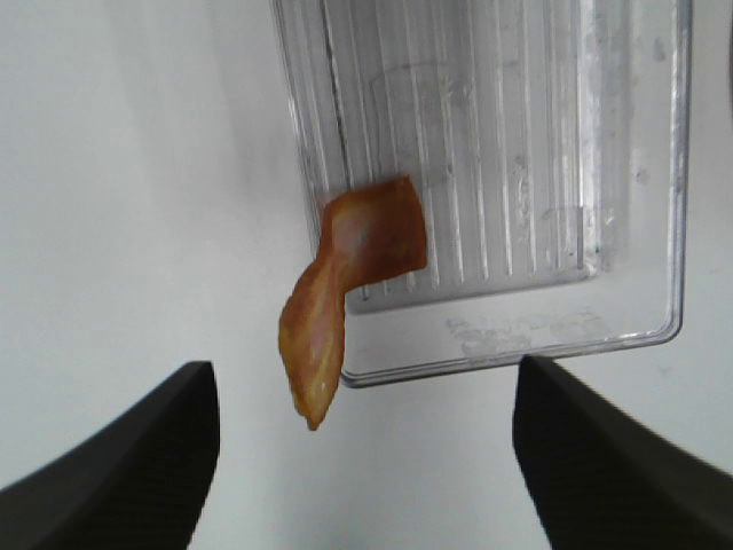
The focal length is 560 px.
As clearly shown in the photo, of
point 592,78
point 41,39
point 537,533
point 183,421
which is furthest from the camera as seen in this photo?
point 537,533

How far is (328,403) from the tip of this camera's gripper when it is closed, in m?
0.057

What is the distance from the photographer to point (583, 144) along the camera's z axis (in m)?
0.245

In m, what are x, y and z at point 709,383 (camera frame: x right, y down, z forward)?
(0.173, 0.067, 0.287)

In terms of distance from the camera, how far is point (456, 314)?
0.863 feet

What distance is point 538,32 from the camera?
0.758 ft

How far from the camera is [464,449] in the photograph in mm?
284

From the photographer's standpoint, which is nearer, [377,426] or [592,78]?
[592,78]

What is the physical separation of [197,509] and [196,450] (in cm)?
1.2

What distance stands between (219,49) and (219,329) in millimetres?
118

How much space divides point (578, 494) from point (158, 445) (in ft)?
0.220

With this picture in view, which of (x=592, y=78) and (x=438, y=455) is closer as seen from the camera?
(x=592, y=78)

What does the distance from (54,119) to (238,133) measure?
0.231 ft

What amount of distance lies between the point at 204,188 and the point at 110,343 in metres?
0.082

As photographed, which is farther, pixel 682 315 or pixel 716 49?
pixel 682 315

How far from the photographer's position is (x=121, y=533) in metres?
0.076

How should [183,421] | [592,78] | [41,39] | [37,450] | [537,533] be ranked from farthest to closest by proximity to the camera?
1. [537,533]
2. [37,450]
3. [592,78]
4. [41,39]
5. [183,421]

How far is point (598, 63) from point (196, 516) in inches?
8.74

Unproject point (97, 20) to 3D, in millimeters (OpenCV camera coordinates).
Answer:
(-100, -86, 215)

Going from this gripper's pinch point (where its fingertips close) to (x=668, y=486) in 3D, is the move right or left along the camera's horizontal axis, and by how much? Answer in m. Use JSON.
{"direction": "right", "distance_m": 0.038}

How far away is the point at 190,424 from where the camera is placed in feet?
0.335

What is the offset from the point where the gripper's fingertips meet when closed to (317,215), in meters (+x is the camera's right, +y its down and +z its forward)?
(-0.020, -0.046, 0.123)

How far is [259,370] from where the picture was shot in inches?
10.29

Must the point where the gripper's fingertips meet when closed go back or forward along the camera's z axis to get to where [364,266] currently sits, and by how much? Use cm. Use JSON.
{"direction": "forward", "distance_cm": 12.3}

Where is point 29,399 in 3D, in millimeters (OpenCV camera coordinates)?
(-149, 67, 254)

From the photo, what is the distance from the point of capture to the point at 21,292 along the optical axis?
24.0 centimetres

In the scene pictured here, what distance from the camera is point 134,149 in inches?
9.00
